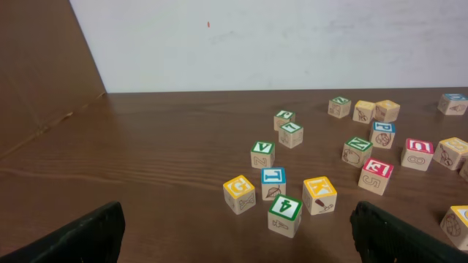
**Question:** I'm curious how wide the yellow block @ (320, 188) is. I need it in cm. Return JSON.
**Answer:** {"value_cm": 3}

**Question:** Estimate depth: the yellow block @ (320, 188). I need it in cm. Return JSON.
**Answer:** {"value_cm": 28}

